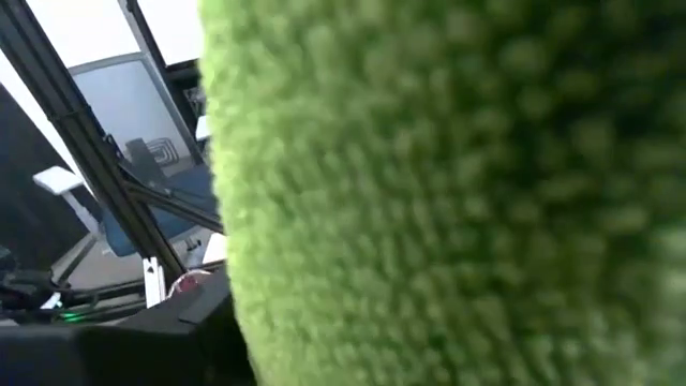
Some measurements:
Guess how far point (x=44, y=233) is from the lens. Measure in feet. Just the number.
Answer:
6.5
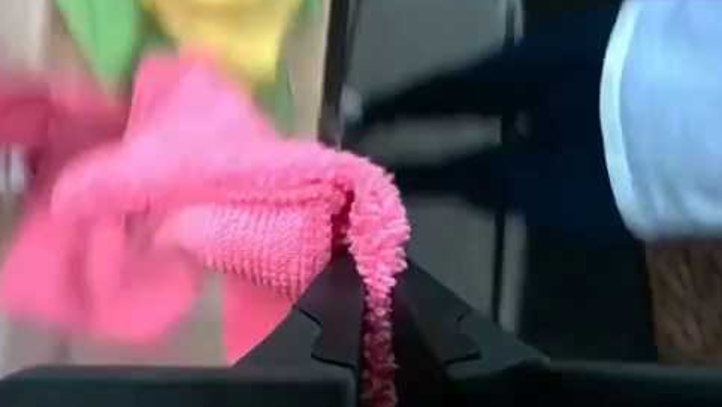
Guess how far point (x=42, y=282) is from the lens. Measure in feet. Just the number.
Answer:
0.9
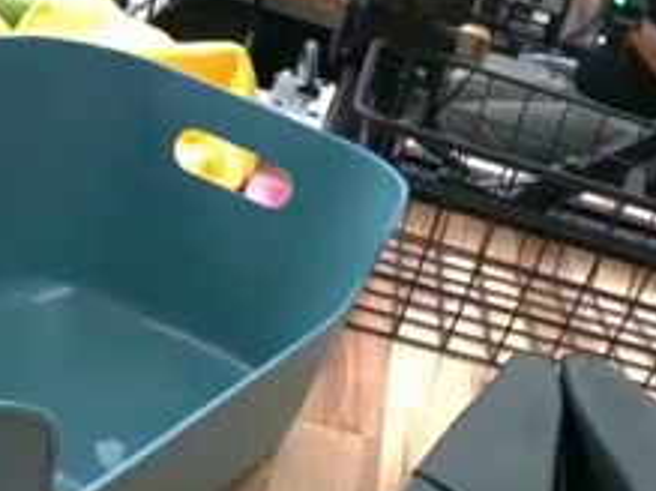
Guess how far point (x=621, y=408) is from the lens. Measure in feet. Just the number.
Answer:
0.3
